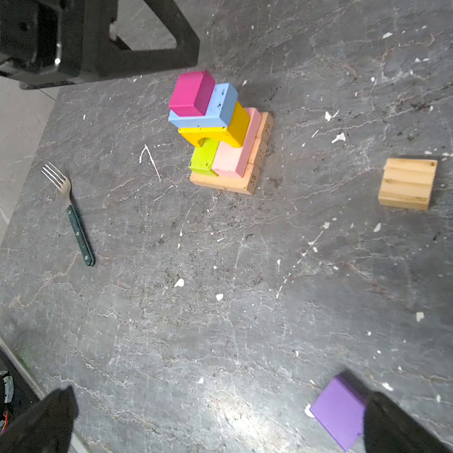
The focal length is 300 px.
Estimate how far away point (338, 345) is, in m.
0.214
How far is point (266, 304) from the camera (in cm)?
25.1
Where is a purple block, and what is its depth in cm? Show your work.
Pixel: (338, 408)
Opposite edges: (326, 430), (358, 394)
Size in pixels = sqrt((358 - 326)**2 + (430 - 394)**2) = 48 px
Actual size ~ 3.0 cm
Depth = focal length * actual size / size in pixels = 300 * 3.0 / 48 = 18.8 cm
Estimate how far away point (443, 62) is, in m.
0.221
